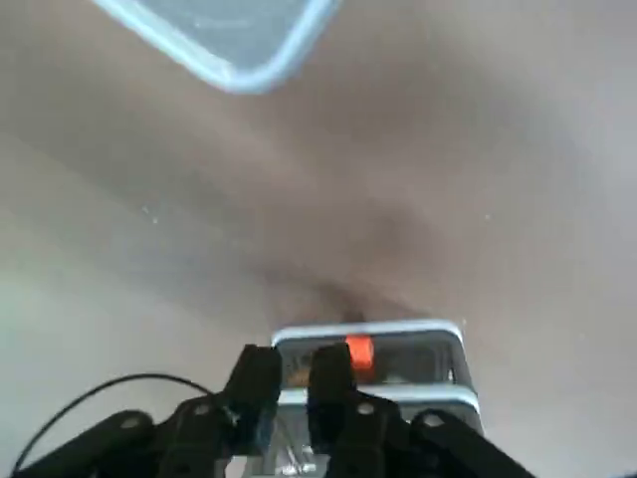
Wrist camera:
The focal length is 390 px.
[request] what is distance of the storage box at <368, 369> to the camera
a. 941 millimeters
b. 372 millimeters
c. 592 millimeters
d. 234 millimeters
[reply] d
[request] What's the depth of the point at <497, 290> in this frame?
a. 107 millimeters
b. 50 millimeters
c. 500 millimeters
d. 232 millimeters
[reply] d
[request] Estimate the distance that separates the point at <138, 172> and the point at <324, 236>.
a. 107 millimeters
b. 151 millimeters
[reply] a
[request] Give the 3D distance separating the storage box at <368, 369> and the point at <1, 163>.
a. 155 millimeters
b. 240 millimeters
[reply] b
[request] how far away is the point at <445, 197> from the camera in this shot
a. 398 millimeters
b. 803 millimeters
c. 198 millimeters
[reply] c
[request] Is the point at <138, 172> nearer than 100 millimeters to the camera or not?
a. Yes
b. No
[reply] b
